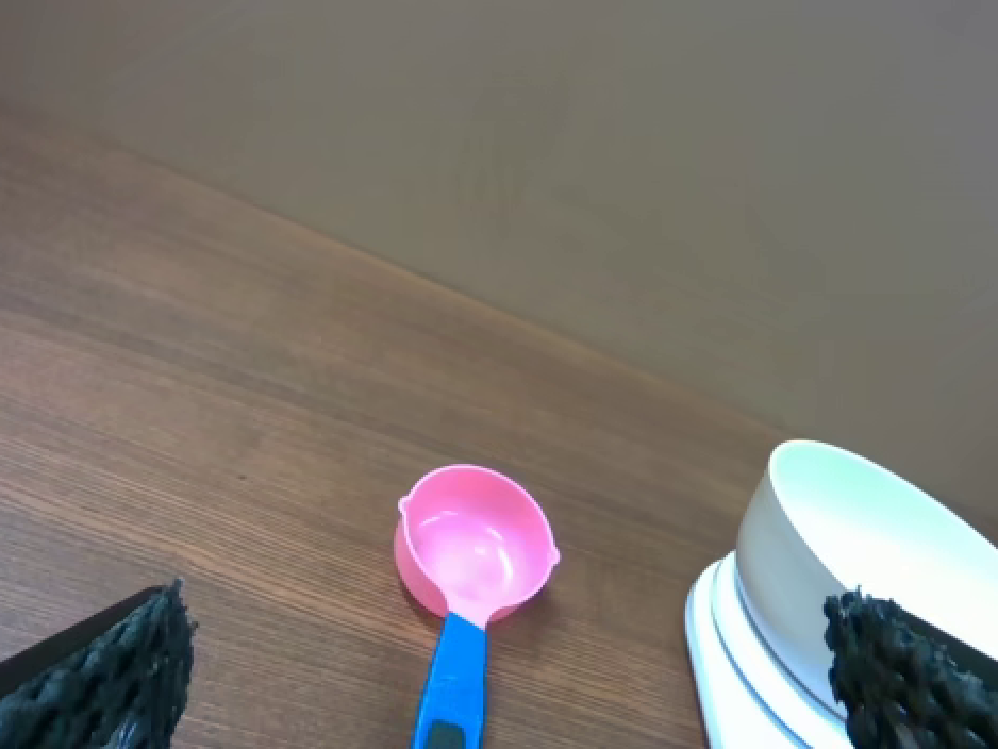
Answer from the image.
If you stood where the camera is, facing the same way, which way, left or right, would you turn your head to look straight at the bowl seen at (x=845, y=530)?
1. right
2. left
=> 1.
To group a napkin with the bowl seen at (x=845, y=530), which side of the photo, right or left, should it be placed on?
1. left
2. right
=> 2.
